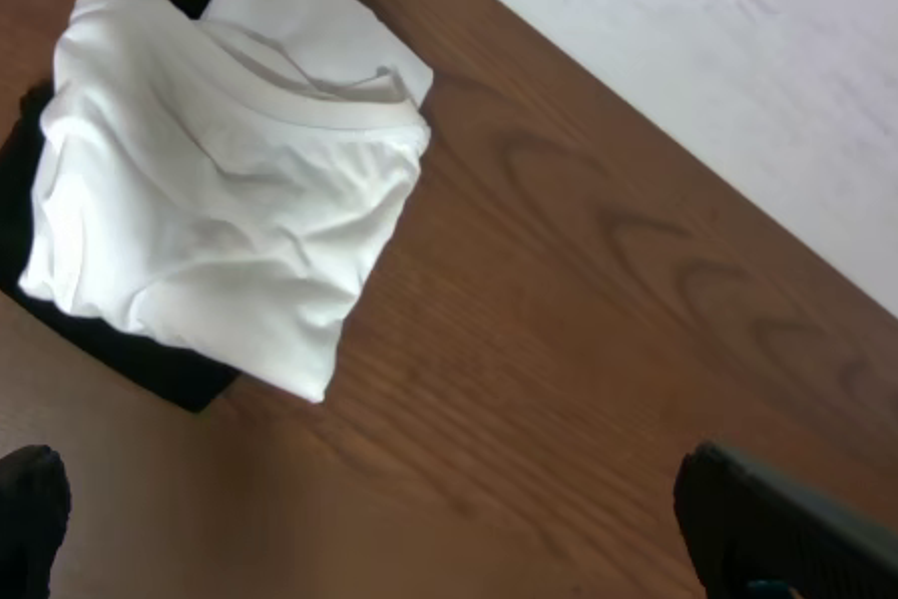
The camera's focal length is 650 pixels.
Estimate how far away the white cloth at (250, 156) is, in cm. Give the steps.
Real span ~ 17.9 cm
Edge pixels: (57, 87), (399, 209)
Apparent span = sqrt((399 - 57)**2 + (209 - 87)**2) = 363 px
Distance from the camera = focal length * real span / apparent span = 650 * 17.9 / 363 = 32.1 cm
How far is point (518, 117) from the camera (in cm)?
49.5
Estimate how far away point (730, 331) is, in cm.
57.1
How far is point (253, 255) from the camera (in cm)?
32.9
